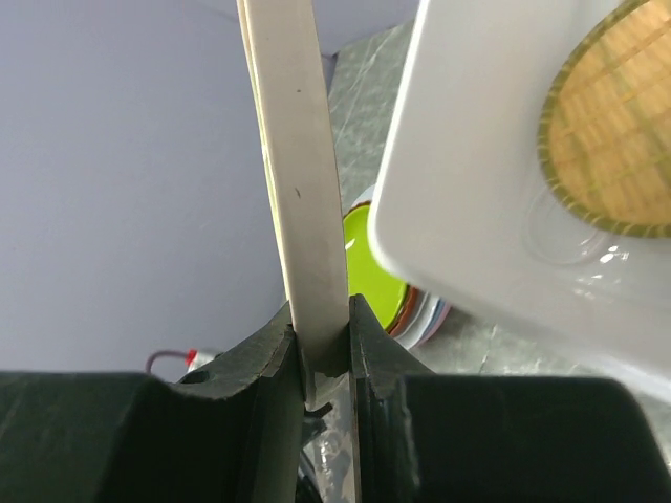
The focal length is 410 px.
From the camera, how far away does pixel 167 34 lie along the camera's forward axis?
2.254ft

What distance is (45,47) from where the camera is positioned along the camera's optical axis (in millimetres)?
615

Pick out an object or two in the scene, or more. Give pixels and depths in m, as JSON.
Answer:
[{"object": "woven tan plate", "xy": [613, 127], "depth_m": 0.300}, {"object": "bin", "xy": [462, 189], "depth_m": 0.339}, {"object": "cream plate", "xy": [299, 157], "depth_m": 0.093}]

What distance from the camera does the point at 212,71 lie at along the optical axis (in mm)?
733

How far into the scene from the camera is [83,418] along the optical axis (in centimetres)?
3.2

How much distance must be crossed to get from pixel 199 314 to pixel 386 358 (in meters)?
0.79

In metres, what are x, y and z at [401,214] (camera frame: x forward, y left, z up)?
(0.320, -0.045, 0.027)

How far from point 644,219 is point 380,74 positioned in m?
0.48

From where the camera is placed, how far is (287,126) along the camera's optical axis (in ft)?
0.30

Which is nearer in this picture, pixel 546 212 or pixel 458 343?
pixel 546 212

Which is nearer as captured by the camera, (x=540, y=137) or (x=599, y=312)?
(x=599, y=312)

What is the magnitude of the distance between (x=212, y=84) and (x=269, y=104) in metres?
0.73

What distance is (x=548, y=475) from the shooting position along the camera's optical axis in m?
0.03

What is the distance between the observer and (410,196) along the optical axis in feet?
1.05

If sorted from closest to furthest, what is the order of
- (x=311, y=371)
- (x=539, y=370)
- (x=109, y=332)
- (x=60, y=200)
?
(x=311, y=371) < (x=539, y=370) < (x=60, y=200) < (x=109, y=332)

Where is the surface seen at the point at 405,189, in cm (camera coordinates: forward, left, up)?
(31.9, -4.8, 4.7)

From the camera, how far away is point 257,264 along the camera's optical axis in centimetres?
84.4

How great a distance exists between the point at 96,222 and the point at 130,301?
0.15 meters
